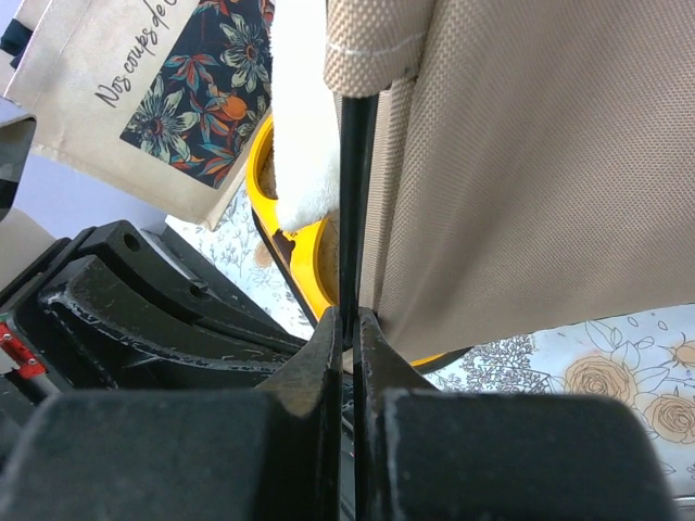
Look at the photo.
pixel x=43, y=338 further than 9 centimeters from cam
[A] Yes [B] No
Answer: A
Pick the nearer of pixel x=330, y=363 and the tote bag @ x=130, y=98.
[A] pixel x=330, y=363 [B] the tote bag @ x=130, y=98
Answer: A
